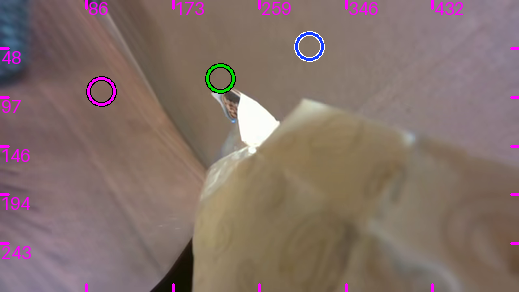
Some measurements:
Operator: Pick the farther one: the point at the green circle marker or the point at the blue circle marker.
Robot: the point at the green circle marker
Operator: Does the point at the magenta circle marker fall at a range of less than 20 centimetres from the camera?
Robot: no
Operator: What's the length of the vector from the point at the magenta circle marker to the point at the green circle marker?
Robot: approx. 24.9 centimetres
